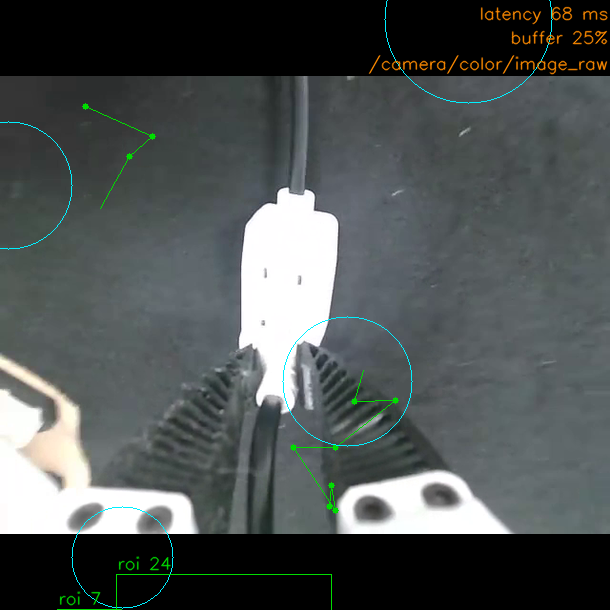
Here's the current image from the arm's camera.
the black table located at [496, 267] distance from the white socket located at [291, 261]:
7.8 centimeters
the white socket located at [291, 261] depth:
13.7 centimeters
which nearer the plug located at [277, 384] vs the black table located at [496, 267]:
The plug
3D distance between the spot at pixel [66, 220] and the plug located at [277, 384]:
9.5 centimeters
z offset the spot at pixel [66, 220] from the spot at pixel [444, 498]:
7.6 centimeters
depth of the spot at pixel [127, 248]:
15.7 centimeters
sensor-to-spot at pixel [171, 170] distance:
14.4 centimeters
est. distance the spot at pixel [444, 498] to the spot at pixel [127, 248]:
13.1 centimeters
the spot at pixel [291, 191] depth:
13.8 centimeters
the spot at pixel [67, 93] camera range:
13.4 centimeters
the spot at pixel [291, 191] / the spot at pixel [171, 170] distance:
4.1 centimeters
